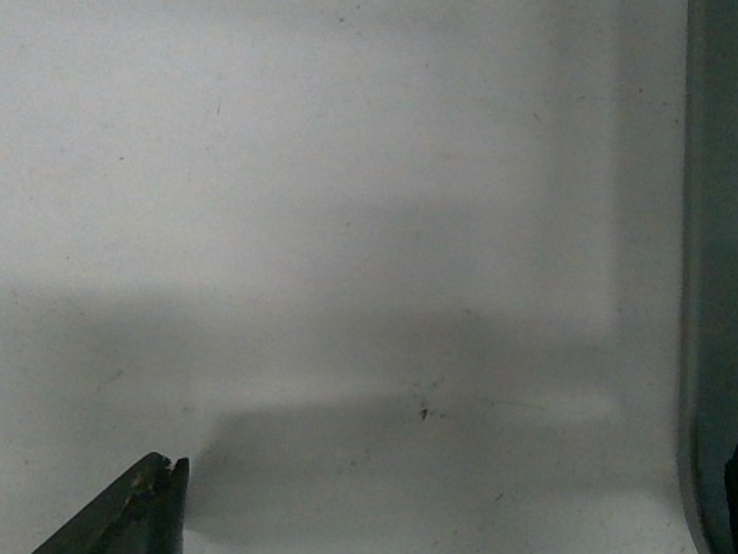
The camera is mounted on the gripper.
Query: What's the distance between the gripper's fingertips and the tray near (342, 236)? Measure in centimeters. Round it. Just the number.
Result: 4
